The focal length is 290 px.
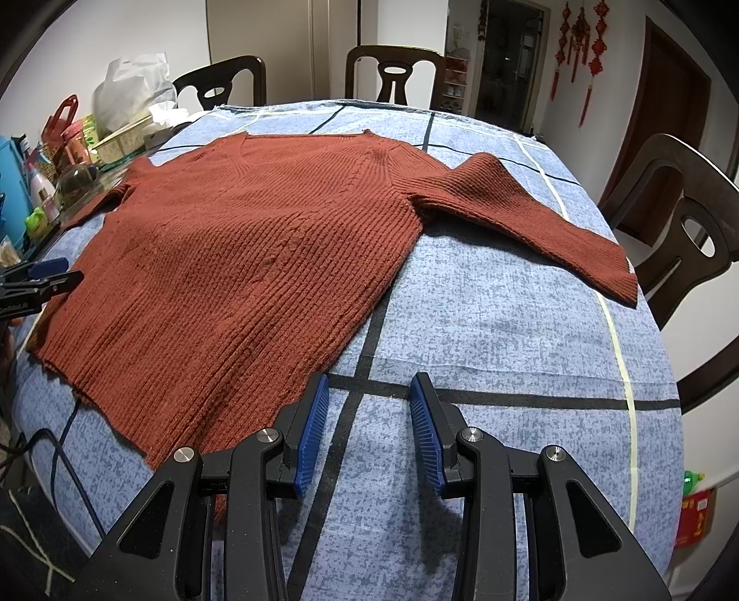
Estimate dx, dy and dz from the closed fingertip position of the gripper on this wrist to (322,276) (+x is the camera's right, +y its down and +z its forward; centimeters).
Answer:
(-2.4, -5.4, 1.9)

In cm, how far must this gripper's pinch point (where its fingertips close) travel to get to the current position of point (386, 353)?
1.8

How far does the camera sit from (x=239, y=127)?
1.267 feet

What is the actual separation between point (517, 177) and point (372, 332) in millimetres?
256

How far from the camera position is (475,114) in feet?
8.310

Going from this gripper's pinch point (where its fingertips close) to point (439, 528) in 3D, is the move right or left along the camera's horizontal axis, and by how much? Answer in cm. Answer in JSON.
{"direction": "right", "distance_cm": 2.6}

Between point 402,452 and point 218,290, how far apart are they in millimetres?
123

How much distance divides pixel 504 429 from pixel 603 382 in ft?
0.237

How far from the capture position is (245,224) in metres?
0.161

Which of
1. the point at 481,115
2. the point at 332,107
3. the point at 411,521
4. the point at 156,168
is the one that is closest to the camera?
the point at 411,521

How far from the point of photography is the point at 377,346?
0.436 ft

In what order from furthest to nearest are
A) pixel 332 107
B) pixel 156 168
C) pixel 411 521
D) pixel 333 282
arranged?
pixel 332 107, pixel 156 168, pixel 333 282, pixel 411 521

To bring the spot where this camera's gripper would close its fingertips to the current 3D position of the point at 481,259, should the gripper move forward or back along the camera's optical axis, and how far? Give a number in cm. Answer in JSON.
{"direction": "forward", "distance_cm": 4.4}

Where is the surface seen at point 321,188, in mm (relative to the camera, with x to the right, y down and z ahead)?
(-38, -101, 220)

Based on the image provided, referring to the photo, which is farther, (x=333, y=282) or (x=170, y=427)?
(x=333, y=282)

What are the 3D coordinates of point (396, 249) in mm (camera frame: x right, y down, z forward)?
(17, -36, 166)

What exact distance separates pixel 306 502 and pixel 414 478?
4.2 cm

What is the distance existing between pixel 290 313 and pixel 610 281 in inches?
9.10

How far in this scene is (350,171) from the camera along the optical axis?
9.24 inches

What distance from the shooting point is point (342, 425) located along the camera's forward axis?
0.359 feet

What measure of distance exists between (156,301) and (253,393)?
0.310ft

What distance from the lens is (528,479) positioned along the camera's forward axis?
0.063 metres

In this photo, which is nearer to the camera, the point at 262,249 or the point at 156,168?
the point at 262,249

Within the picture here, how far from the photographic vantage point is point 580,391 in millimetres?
111

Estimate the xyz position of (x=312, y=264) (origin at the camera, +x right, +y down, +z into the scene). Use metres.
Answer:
(-0.029, -0.025, 0.150)

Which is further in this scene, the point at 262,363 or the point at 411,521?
the point at 262,363

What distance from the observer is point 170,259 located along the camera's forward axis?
0.502 ft
